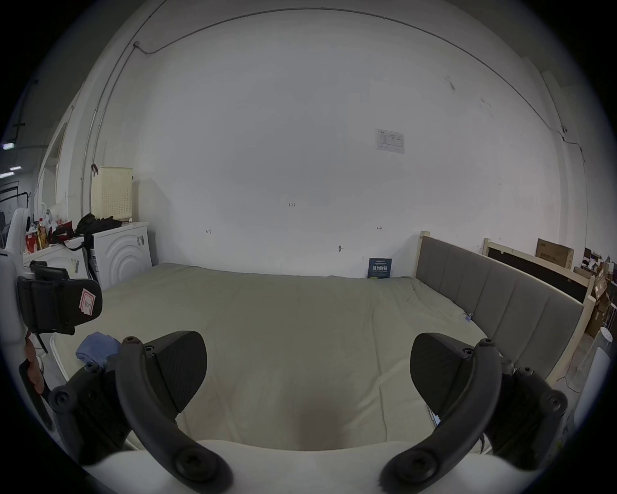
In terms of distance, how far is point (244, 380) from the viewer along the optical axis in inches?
15.42

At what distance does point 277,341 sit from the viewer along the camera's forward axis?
1.877 ft

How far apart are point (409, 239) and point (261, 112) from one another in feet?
4.68

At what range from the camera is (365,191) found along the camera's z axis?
116.5 centimetres

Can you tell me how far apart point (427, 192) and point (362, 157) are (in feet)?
1.81

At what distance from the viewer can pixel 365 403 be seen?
0.34m

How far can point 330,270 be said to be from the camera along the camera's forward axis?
128.5 cm

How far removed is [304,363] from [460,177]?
5.491 feet

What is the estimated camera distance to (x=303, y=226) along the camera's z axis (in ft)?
4.03

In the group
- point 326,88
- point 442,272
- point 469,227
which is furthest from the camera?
point 469,227

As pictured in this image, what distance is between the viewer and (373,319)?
0.71 m

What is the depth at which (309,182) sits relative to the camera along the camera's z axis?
3.827ft

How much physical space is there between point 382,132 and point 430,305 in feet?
3.77

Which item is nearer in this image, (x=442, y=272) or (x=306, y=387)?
(x=306, y=387)

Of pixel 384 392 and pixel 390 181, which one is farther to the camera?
pixel 390 181

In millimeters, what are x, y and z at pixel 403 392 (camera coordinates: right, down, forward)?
(260, 397, 350)

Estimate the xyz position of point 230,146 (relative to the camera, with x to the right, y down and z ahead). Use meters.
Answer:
(-0.568, -0.731, 1.123)
